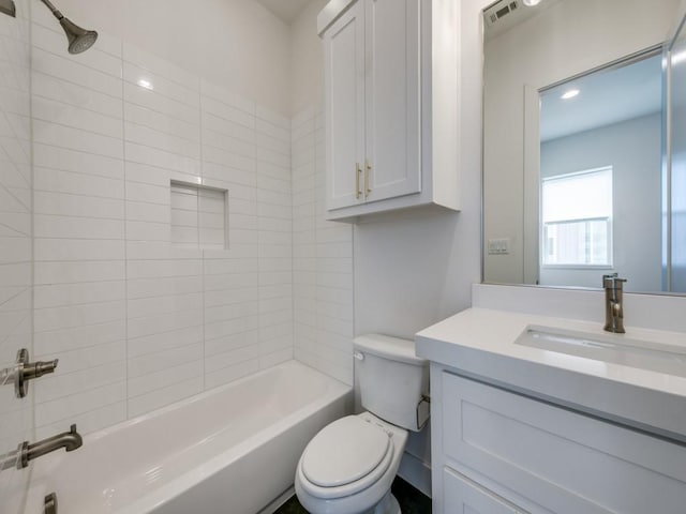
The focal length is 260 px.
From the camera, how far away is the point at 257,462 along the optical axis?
120cm

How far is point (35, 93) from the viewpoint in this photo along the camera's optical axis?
3.82 ft

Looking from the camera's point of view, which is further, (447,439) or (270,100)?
(270,100)

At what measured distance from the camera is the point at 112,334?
136 centimetres

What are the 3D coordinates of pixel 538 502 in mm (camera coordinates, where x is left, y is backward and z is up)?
(-464, -620, -584)

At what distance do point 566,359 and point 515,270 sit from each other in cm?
58

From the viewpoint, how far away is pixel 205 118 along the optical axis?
168 cm

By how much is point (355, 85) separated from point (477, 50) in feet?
1.87

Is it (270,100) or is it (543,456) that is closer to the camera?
(543,456)

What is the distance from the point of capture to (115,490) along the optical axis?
1259mm

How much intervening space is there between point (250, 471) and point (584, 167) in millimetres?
1853

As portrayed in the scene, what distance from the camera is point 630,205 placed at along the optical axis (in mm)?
889

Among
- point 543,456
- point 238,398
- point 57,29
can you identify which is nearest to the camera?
point 543,456

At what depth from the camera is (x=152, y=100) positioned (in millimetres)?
1480

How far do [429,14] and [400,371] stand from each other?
1.47 meters

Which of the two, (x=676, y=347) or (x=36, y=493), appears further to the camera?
(x=36, y=493)

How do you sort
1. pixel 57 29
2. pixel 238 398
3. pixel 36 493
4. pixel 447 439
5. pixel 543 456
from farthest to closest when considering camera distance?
pixel 238 398 > pixel 57 29 > pixel 36 493 > pixel 447 439 > pixel 543 456

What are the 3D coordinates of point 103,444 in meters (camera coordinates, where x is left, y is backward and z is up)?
(1.18, -1.28, -0.92)

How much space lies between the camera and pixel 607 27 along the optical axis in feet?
3.10

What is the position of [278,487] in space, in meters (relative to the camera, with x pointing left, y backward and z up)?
(0.32, -1.29, -1.14)

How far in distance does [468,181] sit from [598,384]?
3.07 ft

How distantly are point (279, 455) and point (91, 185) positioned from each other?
1.62m

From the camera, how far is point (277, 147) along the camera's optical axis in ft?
6.75
